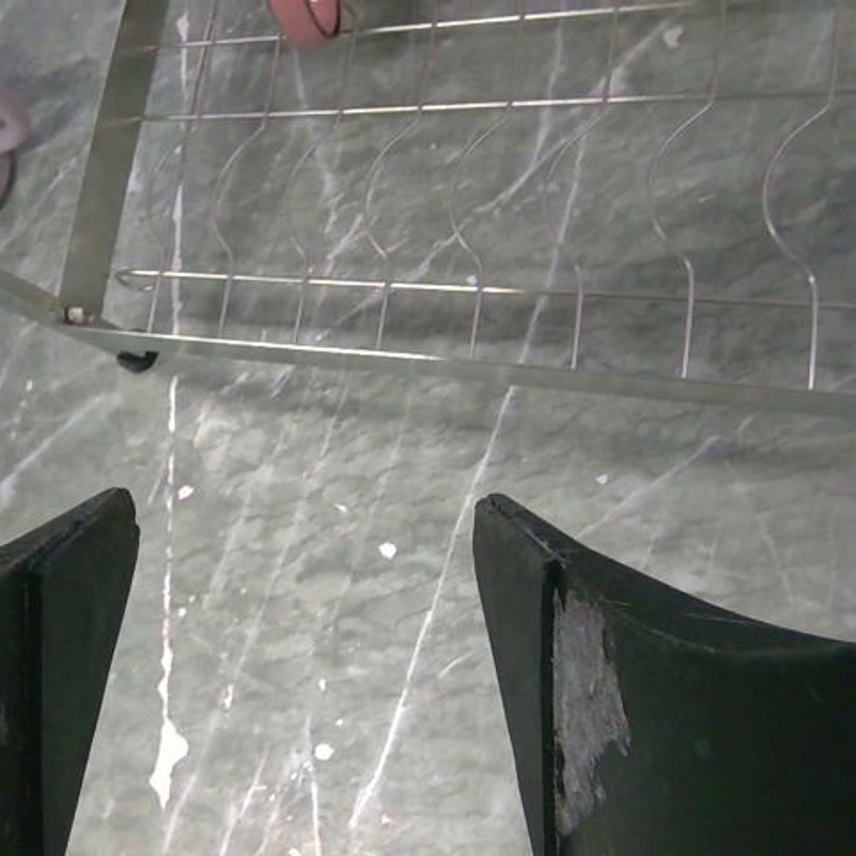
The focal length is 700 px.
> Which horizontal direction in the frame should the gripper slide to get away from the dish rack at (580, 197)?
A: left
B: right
A
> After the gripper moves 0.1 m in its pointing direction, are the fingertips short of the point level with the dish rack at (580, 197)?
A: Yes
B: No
A
